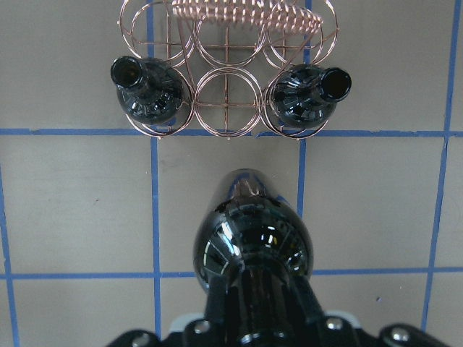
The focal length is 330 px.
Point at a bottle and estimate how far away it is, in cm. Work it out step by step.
Location: (160, 90)
Opposite edges: (147, 58), (147, 123)
Span in the image = 123 - 58 = 65 px
Physical span: about 6.8 cm
Depth = focal length * physical span / span in the image = 330 * 6.8 / 65 = 34.5 cm
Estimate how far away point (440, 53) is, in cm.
52.4
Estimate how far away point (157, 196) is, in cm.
54.2
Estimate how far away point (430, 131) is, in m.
0.546
